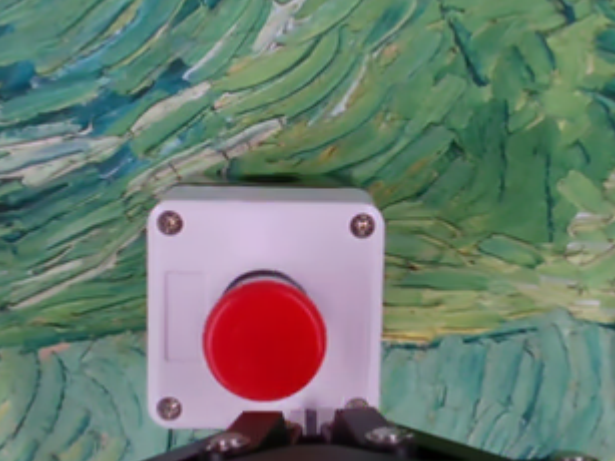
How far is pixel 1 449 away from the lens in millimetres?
355

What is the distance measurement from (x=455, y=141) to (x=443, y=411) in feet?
0.349

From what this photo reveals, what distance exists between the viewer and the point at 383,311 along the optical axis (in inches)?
13.78

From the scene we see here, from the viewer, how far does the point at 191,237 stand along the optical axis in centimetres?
27.4

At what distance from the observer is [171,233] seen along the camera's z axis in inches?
10.79

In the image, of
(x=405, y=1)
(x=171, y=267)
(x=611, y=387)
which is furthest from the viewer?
(x=611, y=387)

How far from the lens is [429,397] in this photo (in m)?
0.357

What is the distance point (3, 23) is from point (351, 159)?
137mm

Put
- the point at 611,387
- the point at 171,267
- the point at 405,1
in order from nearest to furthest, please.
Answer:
the point at 171,267 < the point at 405,1 < the point at 611,387

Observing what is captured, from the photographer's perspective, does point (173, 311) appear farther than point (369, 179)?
No

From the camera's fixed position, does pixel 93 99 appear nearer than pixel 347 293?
No

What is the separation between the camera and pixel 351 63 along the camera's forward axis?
33.2 cm

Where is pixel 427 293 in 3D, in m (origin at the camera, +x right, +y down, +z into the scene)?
(0.046, 0.024, 0.349)

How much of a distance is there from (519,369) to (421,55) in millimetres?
128

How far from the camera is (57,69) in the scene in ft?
1.084

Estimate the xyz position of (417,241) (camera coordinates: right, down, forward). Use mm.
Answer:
(42, 4, 345)

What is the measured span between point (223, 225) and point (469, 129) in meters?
0.114

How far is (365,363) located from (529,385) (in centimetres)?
10.2

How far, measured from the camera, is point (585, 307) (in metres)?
0.350

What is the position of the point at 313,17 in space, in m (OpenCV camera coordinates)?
(0.002, -0.078, 0.329)

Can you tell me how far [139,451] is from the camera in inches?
14.13

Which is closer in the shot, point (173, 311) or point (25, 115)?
point (173, 311)

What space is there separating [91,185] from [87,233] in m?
0.018
